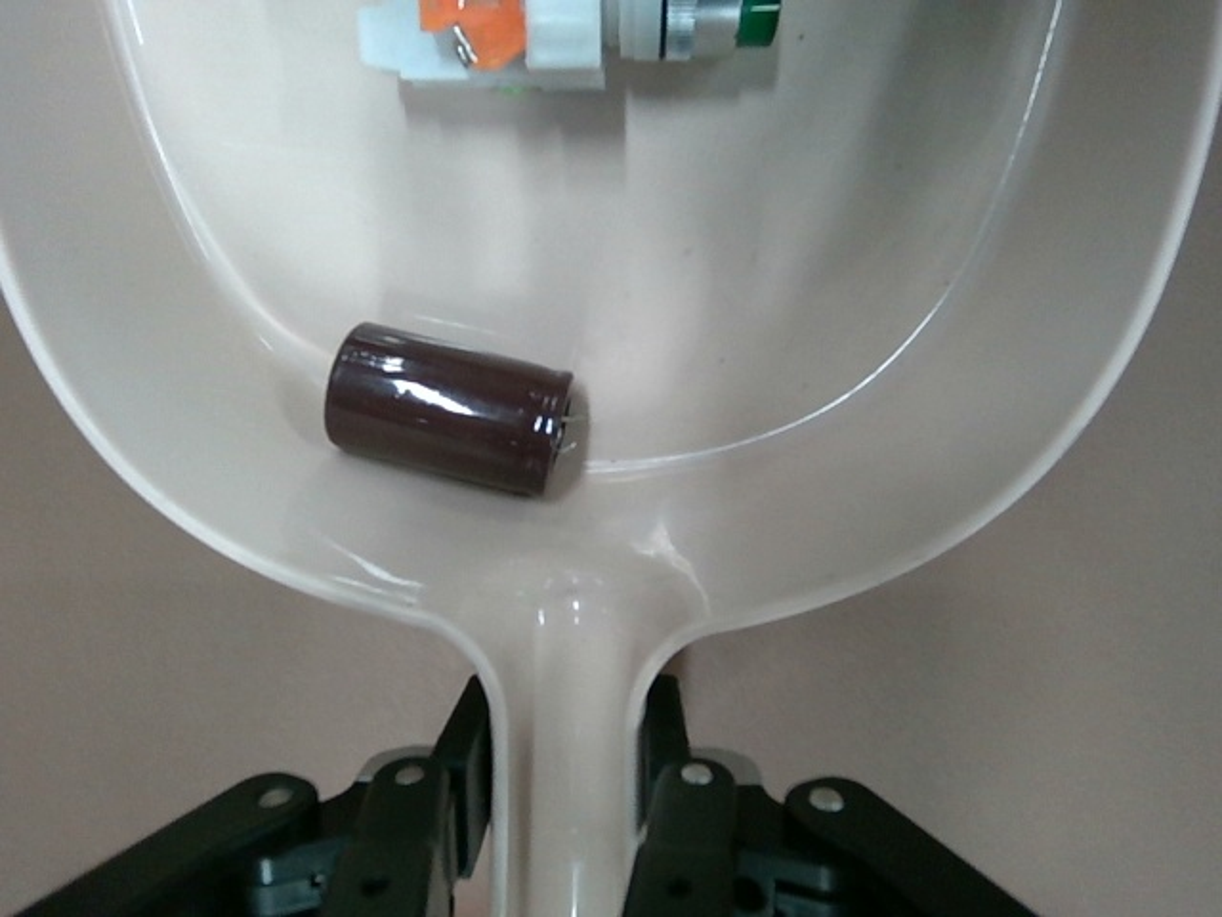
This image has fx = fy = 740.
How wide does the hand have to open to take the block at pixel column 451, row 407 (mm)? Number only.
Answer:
30
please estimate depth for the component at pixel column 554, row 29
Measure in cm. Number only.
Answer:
15.4
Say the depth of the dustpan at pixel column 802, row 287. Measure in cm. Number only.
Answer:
18.0
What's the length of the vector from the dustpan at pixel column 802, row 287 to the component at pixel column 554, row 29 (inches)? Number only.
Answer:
3.1
